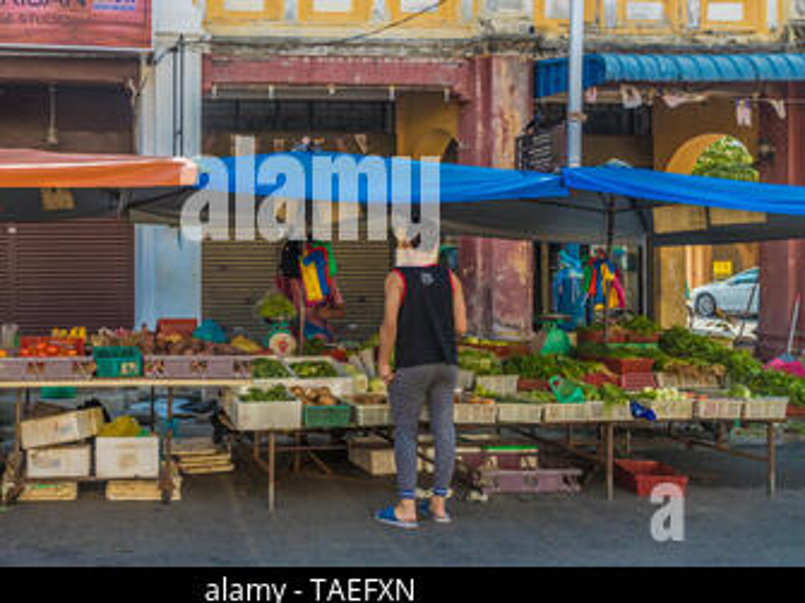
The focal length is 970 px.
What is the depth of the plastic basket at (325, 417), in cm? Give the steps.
Edge pixels: (302, 416), (353, 415)
Actual size: about 38.6 cm
Apparent size = sqrt((353 - 302)^2 + (416 - 415)^2) = 51 px
Depth = focal length * actual size / apparent size = 970 * 38.6 / 51 = 734.2 cm
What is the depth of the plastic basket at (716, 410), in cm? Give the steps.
Edge pixels: (695, 408), (742, 409)
Actual size: about 37.7 cm
Apparent size = sqrt((742 - 695)^2 + (409 - 408)^2) = 47 px
Depth = focal length * actual size / apparent size = 970 * 37.7 / 47 = 778.1 cm
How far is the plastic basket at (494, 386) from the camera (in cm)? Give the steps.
Edge pixels: (475, 385), (518, 385)
Actual size: about 36.2 cm
Apparent size = 518 - 475 = 43 px
Depth = focal length * actual size / apparent size = 970 * 36.2 / 43 = 816.6 cm
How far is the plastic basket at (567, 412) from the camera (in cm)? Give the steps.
Edge pixels: (543, 411), (590, 411)
Actual size: about 36.1 cm
Apparent size = 590 - 543 = 47 px
Depth = focal length * actual size / apparent size = 970 * 36.1 / 47 = 745.0 cm
